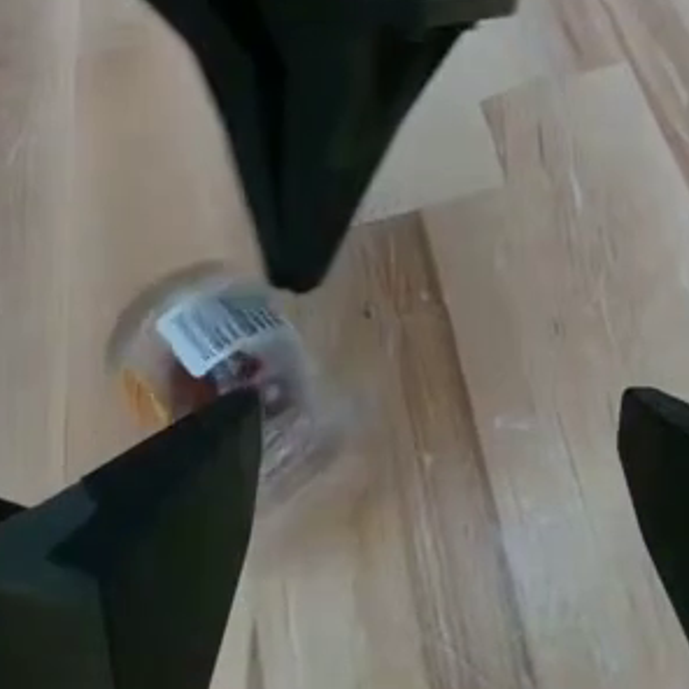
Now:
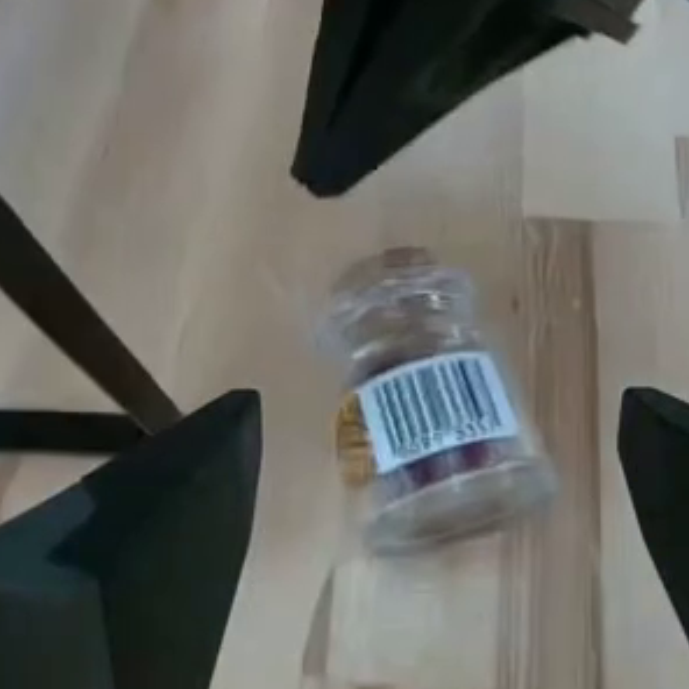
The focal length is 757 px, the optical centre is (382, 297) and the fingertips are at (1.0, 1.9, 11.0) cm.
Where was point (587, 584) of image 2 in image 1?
[495, 566]
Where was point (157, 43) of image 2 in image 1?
out of view
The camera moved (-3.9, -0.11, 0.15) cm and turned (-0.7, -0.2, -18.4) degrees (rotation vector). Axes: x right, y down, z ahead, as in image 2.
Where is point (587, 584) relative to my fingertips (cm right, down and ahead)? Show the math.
In image 1: (495, 566)
Lens distortion: small
Corrected for the turn = (495, 566) rotated by (0.7, 0.2, 18.4) degrees = (408, 578)
Shift in x = 408 - 587 = -179 px
Pixels from centre = 408 - 382 = 26 px
Depth = (focal length · move right - pixels from centre · move ahead) / shift = (757 · (-3.9) - 26 · 0.15) / (-179) = (-2952.3 - 3.9) / (-179) = -2956.2 / (-179) = 16.5 cm
Right of the camera = (x - centre x) · depth / focal length = (587 - 382) · 16.5 / 757 = 4.5 cm
Down from the camera = (y - centre y) · depth / focal length = (584 - 297) · 16.5 / 757 = 6.3 cm
From the fingertips = (right, down, depth) - fingertips = (4.5, 6.3, 16.5) - (1.0, 1.9, 11.0) = (3.5, 4.4, 5.5) cm
Would the fingertips close on that exact spot? no
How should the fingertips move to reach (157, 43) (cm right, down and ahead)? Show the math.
In image 1: out of view, so can't triangulate
Depth by eye ≈ 25.5 cm
Right of the camera = (x - centre x) · depth / focal length = (157 - 382) · 25.5 / 757 = -7.6 cm
Down from the camera = (y - centre y) · depth / focal length = (43 - 297) · 25.5 / 757 = -8.6 cm
From the fingertips = (right, down, depth) - fingertips = (-7.6, -8.6, 25.5) - (1.0, 1.9, 11.0) = (-8.6, -10.5, 14.5) cm
Would the fingertips close on that exact spot? no
